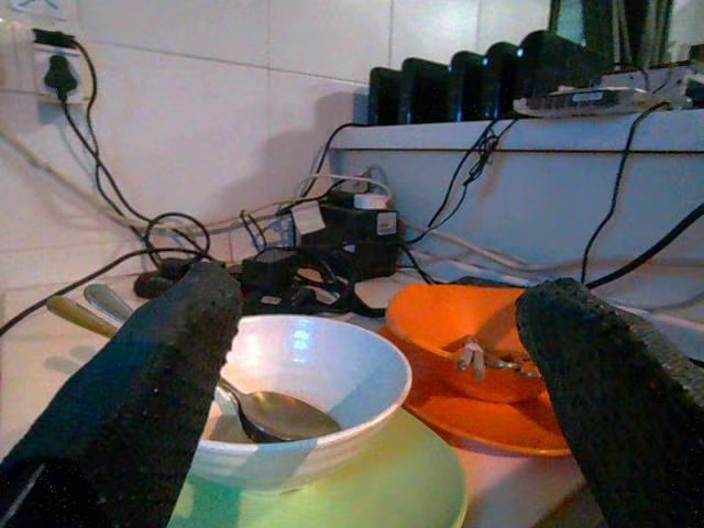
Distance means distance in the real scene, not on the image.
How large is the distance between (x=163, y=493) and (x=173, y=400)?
0.014 metres

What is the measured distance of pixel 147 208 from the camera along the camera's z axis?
66.2cm

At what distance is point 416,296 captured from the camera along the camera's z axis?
425mm

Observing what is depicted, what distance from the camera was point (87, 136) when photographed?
59.6 centimetres

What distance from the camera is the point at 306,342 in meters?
0.320

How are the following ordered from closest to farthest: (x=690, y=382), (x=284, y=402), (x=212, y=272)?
(x=690, y=382)
(x=212, y=272)
(x=284, y=402)

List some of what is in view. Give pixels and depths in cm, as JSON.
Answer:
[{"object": "white bowl", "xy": [298, 389], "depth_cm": 30.5}]

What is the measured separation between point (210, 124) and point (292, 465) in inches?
24.33

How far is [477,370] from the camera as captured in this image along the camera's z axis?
25.5 cm

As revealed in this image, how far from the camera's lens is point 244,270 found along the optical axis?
19.90 inches

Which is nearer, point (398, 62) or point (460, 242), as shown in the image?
point (460, 242)

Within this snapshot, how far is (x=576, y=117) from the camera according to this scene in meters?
0.456

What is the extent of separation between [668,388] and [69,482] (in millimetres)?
79

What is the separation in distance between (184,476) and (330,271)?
53.5cm

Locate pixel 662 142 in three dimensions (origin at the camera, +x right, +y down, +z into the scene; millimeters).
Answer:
(289, -109, 403)

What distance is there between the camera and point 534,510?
0.807ft

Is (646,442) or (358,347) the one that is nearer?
(646,442)

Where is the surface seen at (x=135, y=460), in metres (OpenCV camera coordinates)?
(-0.029, 0.027, 0.060)
